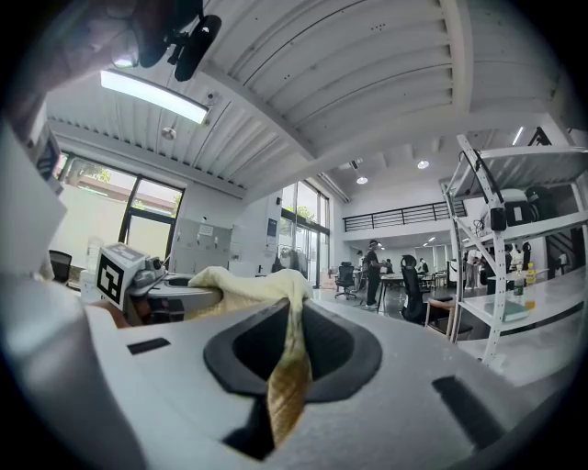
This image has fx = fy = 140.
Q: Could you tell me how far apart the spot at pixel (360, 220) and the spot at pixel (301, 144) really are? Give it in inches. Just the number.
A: 251.8
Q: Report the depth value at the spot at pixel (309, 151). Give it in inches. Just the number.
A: 64.8
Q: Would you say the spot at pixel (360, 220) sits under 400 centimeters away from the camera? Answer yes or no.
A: no
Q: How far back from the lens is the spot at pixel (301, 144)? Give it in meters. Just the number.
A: 1.541
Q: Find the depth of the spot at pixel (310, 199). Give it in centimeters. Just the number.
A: 591.1
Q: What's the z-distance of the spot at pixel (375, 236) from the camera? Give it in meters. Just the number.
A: 6.454
